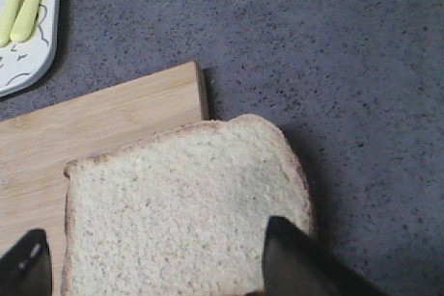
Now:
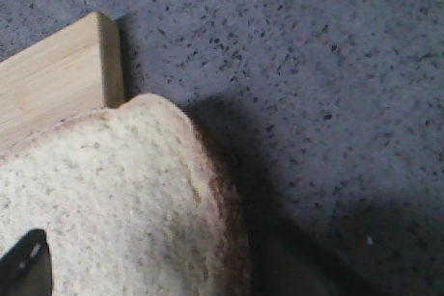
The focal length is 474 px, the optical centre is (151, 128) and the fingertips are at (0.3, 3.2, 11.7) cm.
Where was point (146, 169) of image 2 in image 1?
[249, 159]
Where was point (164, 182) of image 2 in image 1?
[263, 168]
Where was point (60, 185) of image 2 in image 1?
[181, 167]
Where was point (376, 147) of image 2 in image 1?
[392, 165]
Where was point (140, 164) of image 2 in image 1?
[245, 156]
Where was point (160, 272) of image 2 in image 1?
[262, 220]
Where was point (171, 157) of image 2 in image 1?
[268, 153]
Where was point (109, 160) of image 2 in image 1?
[220, 153]
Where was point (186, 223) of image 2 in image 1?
[280, 192]
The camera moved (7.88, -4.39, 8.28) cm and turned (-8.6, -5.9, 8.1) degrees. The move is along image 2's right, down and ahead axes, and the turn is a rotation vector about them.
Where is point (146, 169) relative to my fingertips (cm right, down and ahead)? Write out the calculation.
Match in image 1: (249, 159)
Lens distortion: small
Corrected for the turn = (249, 159) rotated by (8.6, 5.9, -8.1) degrees = (300, 70)
Disparity in x = 300 − 146 = 154 px
Pixels from centre = 300 − 151 = 149 px
Depth = (focal length × move right − pixels from centre × move ahead) / disparity = (474 × 7.88 − 149 × 8.28) / 154 = (3735.12 − 1233.72) / 154 = 2501.4 / 154 = 16.2 cm
Right of the camera = (x − centre x) × depth / focal length = (146 − 151) × 16.2 / 474 = -0.2 cm
Down from the camera = (y − centre y) × depth / focal length = (169 − 128) × 16.2 / 474 = 1.4 cm
From the fingertips = (right, down, depth) − fingertips = (-0.2, 1.4, 16.2) − (0.3, 3.2, 11.7) = (-0.5, -1.8, 4.5) cm
Between the fingers? no
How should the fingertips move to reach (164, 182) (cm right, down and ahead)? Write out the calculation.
Match in image 1: (263, 168)
Lens distortion: small
Corrected for the turn = (263, 168) rotated by (8.6, 5.9, -8.1) degrees = (316, 77)
Disparity in x = 316 − 164 = 152 px
Pixels from centre = 316 − 151 = 165 px
Depth = (focal length × move right − pixels from centre × move ahead) / disparity = (474 × 7.88 − 165 × 8.28) / 152 = (3735.12 − 1366.2) / 152 = 2368.92 / 152 = 15.6 cm
Right of the camera = (x − centre x) × depth / focal length = (164 − 151) × 15.6 / 474 = 0.4 cm
Down from the camera = (y − centre y) × depth / focal length = (182 − 128) × 15.6 / 474 = 1.8 cm
From the fingertips = (right, down, depth) − fingertips = (0.4, 1.8, 15.6) − (0.3, 3.2, 11.7) = (0.1, -1.4, 3.9) cm
Between the fingers? no
